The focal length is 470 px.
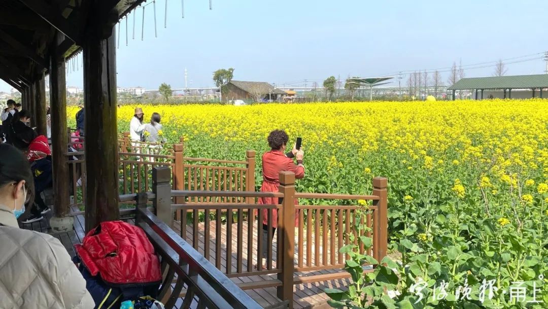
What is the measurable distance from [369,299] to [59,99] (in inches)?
171

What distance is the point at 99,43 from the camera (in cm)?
344

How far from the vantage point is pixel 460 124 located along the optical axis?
46.6 feet

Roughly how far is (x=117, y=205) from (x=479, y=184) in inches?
172

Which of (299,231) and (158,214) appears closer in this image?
(158,214)

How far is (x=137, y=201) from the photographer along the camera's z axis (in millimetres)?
3410

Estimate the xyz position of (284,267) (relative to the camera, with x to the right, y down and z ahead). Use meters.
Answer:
(0.10, 1.07, 4.48)

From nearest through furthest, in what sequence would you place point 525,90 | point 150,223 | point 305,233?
1. point 150,223
2. point 305,233
3. point 525,90

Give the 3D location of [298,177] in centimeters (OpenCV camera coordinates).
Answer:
(28, 26, 543)

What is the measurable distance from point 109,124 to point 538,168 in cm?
678

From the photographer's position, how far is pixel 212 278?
1.99m

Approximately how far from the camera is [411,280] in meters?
3.27

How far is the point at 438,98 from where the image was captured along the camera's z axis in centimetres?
4562

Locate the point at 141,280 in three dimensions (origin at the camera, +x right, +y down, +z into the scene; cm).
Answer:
(-67, 64, 241)

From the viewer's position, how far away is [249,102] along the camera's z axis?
147ft

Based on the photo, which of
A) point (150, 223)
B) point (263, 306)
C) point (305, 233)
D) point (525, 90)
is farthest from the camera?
point (525, 90)

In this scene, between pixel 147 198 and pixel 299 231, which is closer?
pixel 147 198

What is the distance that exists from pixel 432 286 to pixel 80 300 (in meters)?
2.35

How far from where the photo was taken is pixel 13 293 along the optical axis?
1.45 m

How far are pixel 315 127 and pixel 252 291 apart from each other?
9.99 m

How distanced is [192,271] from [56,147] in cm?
421

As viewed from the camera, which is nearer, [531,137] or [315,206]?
[315,206]

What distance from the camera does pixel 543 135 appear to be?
10781 mm
